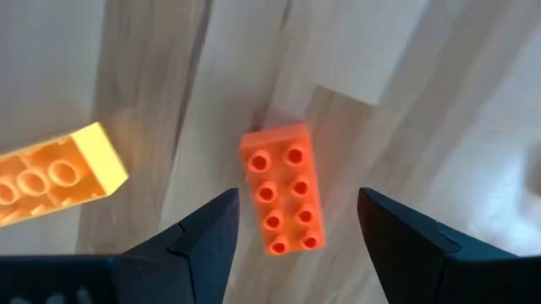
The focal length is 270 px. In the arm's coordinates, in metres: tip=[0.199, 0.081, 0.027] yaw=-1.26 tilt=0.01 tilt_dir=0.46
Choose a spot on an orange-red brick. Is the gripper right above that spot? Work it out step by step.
Orange-red brick: pixel (283, 190)
Where the gripper would land: (300, 188)
Gap right in the image ≈ -0.008 m
Gap up in the image ≈ -0.002 m
Image right, in the arm's axes = (cos(yaw), sin(yaw)) = (cos(-1.26), sin(-1.26)) = (0.306, -0.952)
Image up, in the arm's axes = (-sin(yaw), cos(yaw)) = (0.952, 0.306)
Move = gap right × image right + gap up × image up = -0.008 × (0.306, -0.952) + (-0.002) × (0.952, 0.306) = (-0.004, 0.007) m
New position = tip + move = (0.199, 0.081) + (-0.004, 0.007) = (0.195, 0.088) m
Distance to move = √((-0.004)² + 0.007²) = 0.008 m
Lined up (within 0.02 m)? 0.008 < 0.02, so yes
